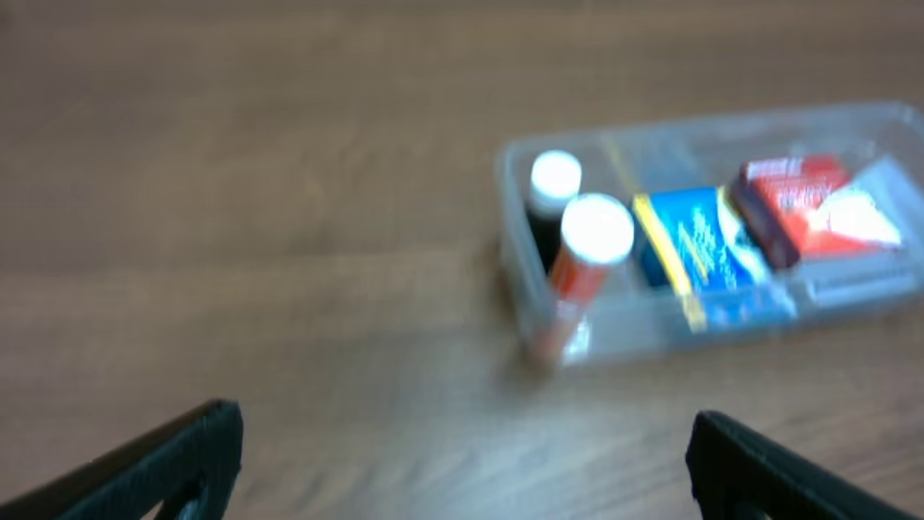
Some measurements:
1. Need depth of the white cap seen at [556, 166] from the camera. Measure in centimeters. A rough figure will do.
27
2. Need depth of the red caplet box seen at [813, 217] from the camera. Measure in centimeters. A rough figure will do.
31
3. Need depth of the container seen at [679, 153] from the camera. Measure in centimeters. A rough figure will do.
35
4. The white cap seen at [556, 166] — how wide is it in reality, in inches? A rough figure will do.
1
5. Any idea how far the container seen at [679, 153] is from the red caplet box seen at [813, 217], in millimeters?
97
